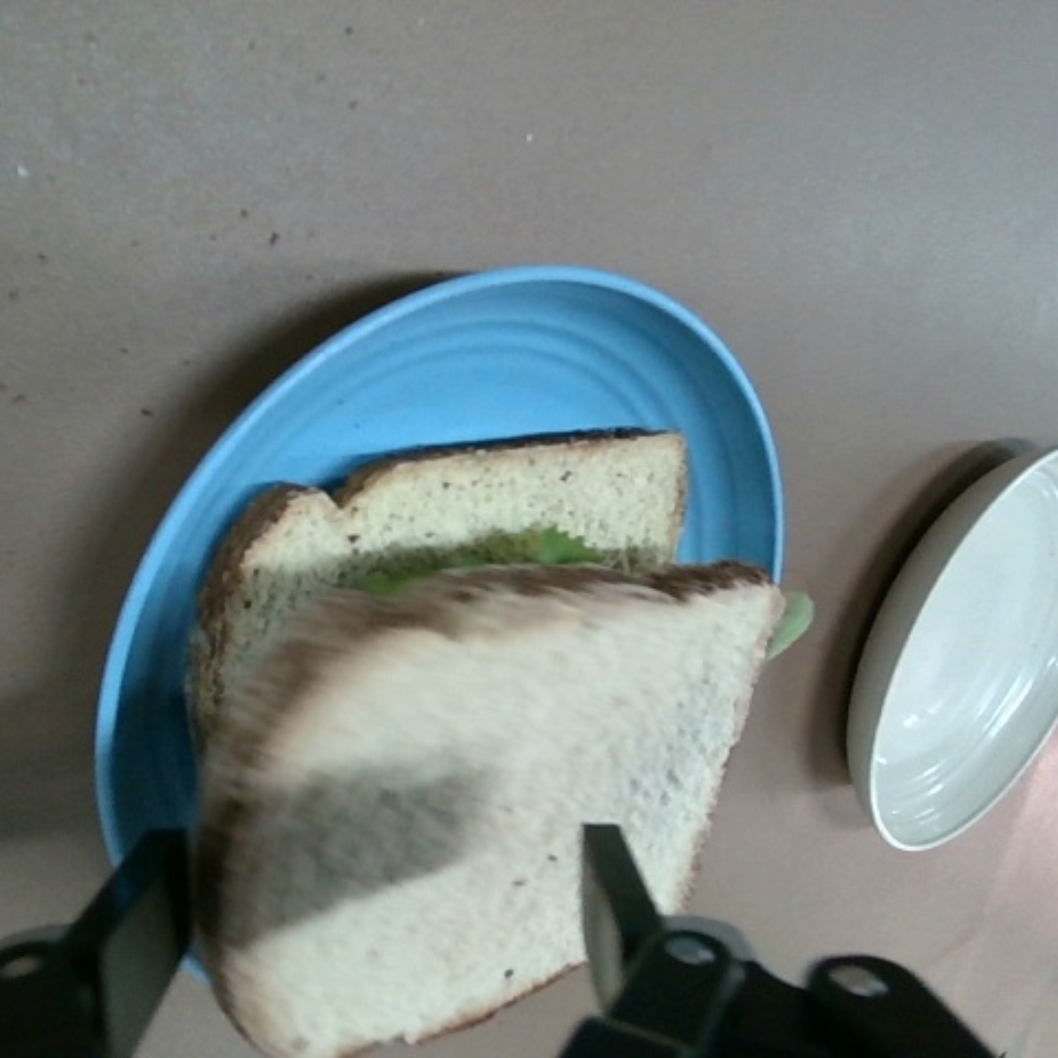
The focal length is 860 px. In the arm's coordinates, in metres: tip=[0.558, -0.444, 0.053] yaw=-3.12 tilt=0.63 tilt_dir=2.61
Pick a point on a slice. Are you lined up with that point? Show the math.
Slice: pixel (413, 761)
Going straight down, the gripper lands at: (387, 861)
Offset right in the image ≈ 0.005 m
Offset up in the image ≈ 0.023 m
Image right, in the arm's axes = (cos(yaw), sin(yaw)) = (cos(-3.12), sin(-3.12)) = (-1.000, -0.022)
Image up, in the arm's axes = (-sin(yaw), cos(yaw)) = (0.022, -1.000)
Move = offset right × image right + offset up × image up = 0.005 × (-1.000, -0.022) + 0.023 × (0.022, -1.000) = (-0.004, -0.023) m
Target = tip + move = (0.558, -0.444) + (-0.004, -0.023) = (0.554, -0.467) m
Distance to move = √((-0.004)² + (-0.023)²) = 0.023 m
Lined up (within 0.02 m)? 0.023 ≥ 0.02, so no
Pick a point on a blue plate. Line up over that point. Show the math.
Blue plate: pixel (514, 351)
Going straight down, the gripper lands at: (387, 861)
Offset right in the image ≈ 0.068 m
Offset up in the image ≈ 0.082 m
Image right, in the arm's axes = (cos(yaw), sin(yaw)) = (cos(-3.12), sin(-3.12)) = (-1.000, -0.022)
Image up, in the arm's axes = (-sin(yaw), cos(yaw)) = (0.022, -1.000)
Move = offset right × image right + offset up × image up = 0.068 × (-1.000, -0.022) + 0.082 × (0.022, -1.000) = (-0.066, -0.083) m
Target = tip + move = (0.558, -0.444) + (-0.066, -0.083) = (0.492, -0.527) m
Distance to move = √((-0.066)² + (-0.083)²) = 0.106 m
Lined up before moving (within 0.02 m)? 0.106 ≥ 0.02, so no
